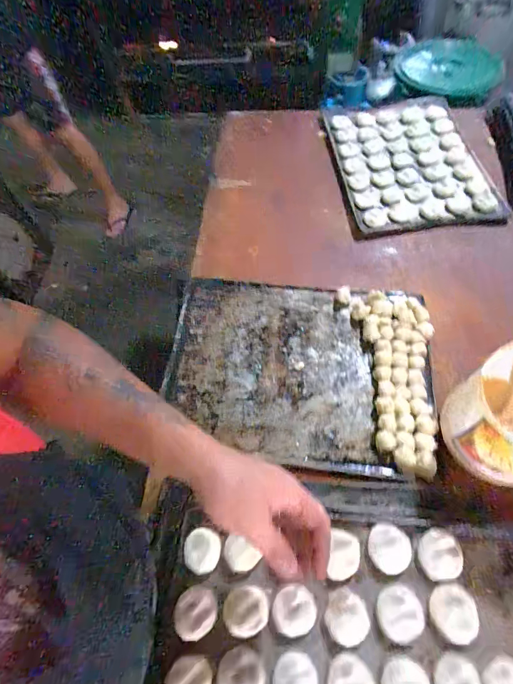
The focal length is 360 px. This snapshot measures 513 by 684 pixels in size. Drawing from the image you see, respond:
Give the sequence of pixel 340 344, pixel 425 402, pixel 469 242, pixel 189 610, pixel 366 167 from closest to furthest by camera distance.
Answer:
pixel 189 610 → pixel 425 402 → pixel 340 344 → pixel 469 242 → pixel 366 167

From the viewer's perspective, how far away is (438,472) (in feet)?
1.675

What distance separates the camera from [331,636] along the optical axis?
1.337 ft

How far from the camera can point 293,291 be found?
2.311ft

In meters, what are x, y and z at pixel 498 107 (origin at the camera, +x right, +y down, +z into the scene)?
(0.597, -0.580, 0.864)

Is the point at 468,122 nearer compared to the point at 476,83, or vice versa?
the point at 468,122

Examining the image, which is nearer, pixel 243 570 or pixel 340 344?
pixel 243 570

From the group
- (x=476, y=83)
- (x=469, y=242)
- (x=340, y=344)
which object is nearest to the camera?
(x=340, y=344)

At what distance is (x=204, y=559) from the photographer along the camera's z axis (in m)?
0.453

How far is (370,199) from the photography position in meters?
0.802

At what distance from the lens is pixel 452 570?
0.434 metres

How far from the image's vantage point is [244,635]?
0.423 meters

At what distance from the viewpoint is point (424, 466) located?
51.8 cm

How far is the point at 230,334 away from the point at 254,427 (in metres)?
0.176

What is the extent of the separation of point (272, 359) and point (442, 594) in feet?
1.264

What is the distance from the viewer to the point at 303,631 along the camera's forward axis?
0.416m

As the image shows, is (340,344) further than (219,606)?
Yes

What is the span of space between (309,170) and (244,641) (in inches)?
37.68

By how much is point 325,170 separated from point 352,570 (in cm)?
87.6

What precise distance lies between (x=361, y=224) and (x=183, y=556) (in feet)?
2.169

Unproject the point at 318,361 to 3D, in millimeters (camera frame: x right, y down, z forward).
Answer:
(107, 32, 627)

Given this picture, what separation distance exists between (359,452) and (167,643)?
0.330 m

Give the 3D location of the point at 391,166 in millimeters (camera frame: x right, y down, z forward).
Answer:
(327, -423, 855)
